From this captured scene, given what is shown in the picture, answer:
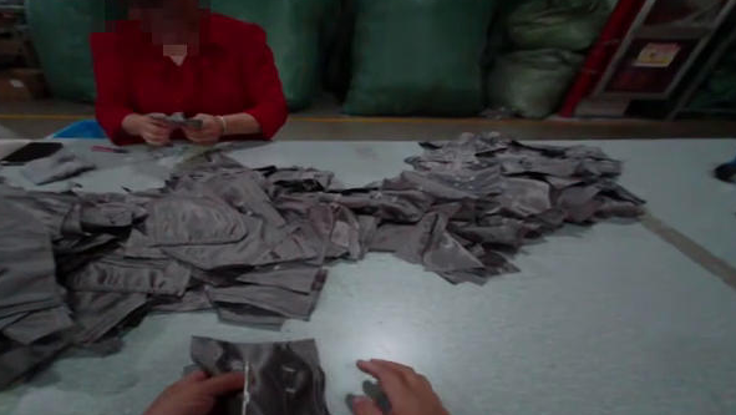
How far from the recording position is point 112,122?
37.18 inches

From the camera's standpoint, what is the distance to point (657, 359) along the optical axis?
449mm

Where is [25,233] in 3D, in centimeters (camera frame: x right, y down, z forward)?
(-37.3, 3.6, 37.4)

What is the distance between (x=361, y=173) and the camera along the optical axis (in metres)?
0.90

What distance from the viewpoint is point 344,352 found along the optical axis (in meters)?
0.40

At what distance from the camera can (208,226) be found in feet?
1.76

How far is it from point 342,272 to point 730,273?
1.986 ft

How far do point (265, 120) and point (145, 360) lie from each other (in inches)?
34.28

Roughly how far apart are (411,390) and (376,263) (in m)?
0.28

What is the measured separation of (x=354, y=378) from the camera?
0.37 m

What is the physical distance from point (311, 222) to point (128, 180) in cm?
48.7

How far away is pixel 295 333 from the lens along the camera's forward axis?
16.48 inches

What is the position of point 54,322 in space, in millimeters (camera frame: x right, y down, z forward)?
(-305, 146, 321)

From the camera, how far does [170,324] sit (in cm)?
41.1

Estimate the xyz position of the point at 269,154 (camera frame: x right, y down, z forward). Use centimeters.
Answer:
(-25.7, -17.6, 98.8)

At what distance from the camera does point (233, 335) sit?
40.3cm

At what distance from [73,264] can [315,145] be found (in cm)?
78.3
